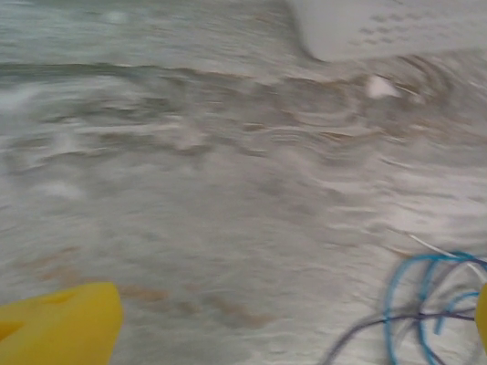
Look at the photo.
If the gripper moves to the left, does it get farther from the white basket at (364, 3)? yep
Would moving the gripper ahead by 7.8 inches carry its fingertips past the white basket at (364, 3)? yep
